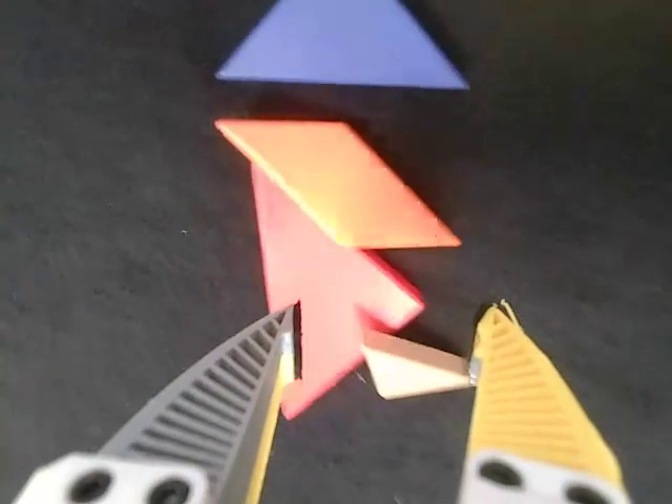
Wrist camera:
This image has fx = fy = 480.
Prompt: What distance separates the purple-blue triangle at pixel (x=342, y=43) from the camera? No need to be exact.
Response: 5 inches.

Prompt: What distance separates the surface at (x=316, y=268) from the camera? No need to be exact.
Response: 6 inches.

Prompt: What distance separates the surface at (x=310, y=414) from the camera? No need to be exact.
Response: 7 inches.

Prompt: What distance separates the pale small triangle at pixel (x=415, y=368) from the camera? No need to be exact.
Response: 6 inches.

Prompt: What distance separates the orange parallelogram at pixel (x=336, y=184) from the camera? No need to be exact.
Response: 5 inches.

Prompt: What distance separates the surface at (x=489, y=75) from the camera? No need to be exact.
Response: 5 inches.

